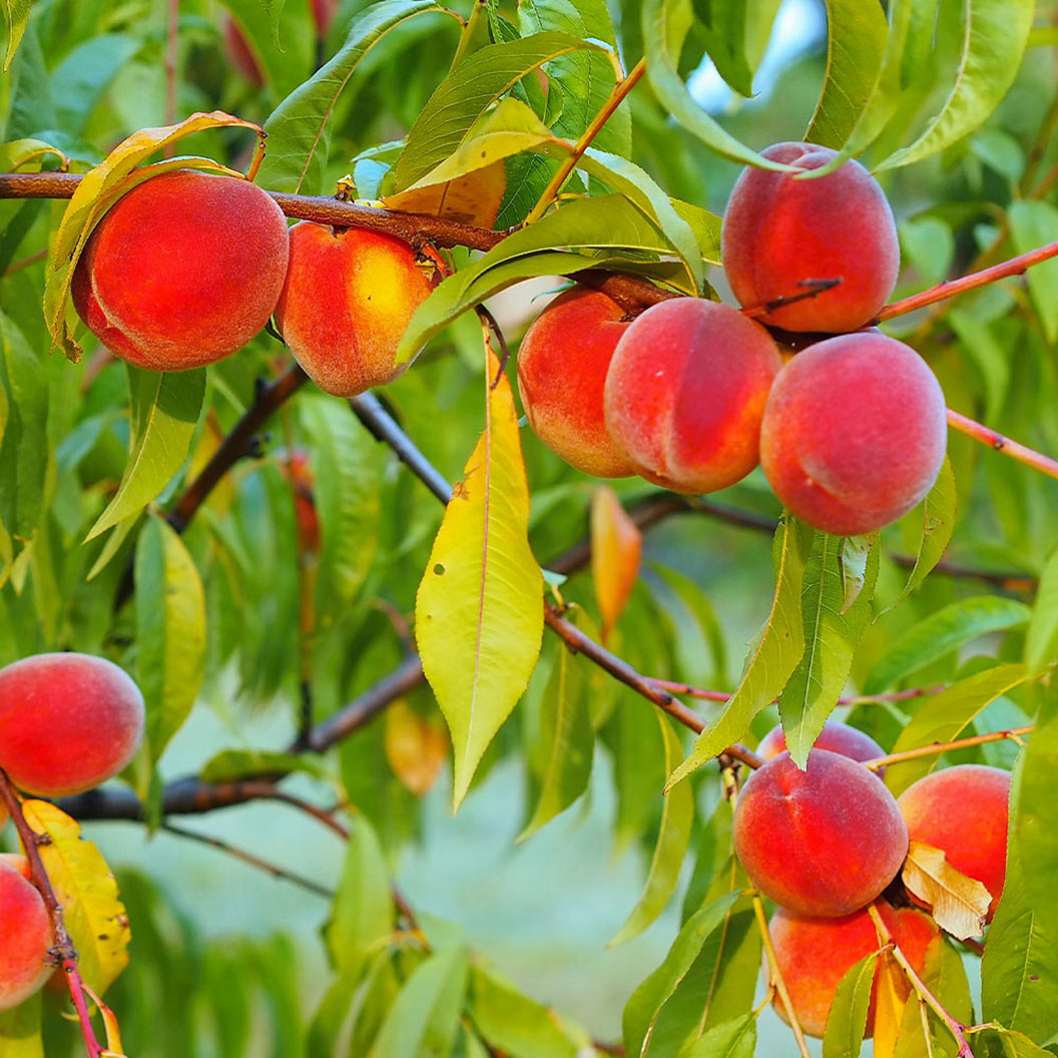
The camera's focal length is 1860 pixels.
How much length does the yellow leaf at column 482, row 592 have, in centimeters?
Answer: Best guess, 13.4 centimetres.
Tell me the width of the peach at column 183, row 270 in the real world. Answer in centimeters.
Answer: Just about 6.5 centimetres.
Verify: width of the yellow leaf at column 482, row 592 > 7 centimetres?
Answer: No.
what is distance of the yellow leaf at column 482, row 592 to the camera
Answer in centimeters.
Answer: It's about 55.5 centimetres away.
